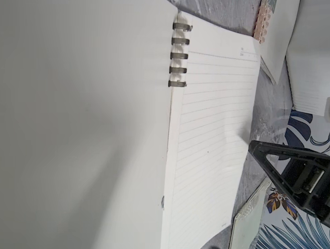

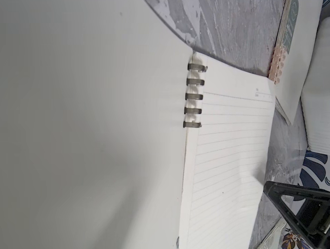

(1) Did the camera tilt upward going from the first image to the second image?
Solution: yes
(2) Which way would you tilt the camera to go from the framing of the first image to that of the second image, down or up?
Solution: up
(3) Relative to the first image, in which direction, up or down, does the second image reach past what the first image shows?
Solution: up
